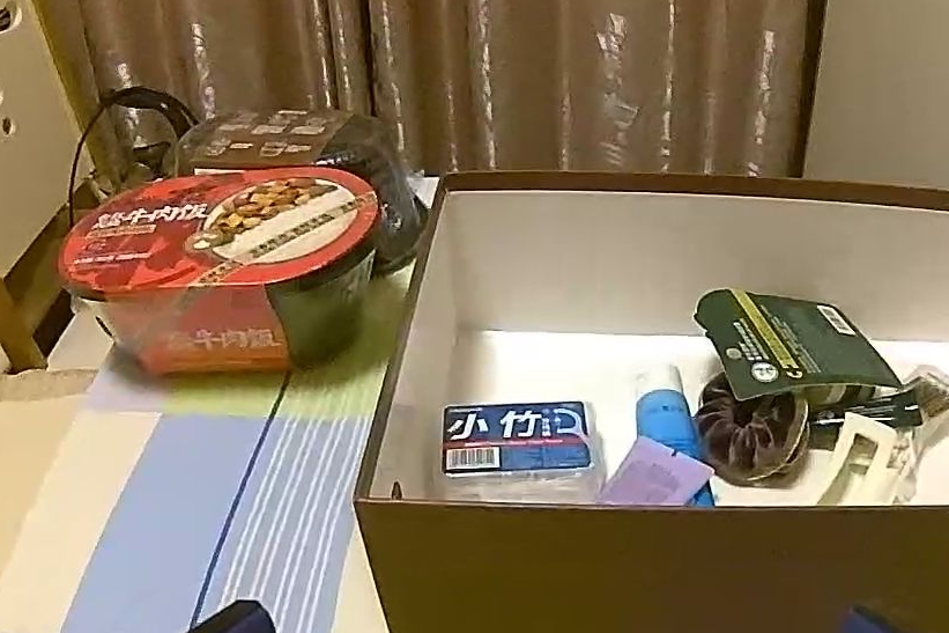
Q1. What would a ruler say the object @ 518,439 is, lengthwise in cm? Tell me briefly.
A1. Lengthwise, the object @ 518,439 comes in at around 7.6 cm.

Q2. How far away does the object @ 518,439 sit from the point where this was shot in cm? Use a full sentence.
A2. From the look of it, the object @ 518,439 is 43.7 cm from the camera.

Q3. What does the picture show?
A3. An open brown box with a white interior holds various small items, beside packaged food containers on a striped, multicoloured surface in front of a brown curtain.

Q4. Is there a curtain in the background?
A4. Yes, a brown one.

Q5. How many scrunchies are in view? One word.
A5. One

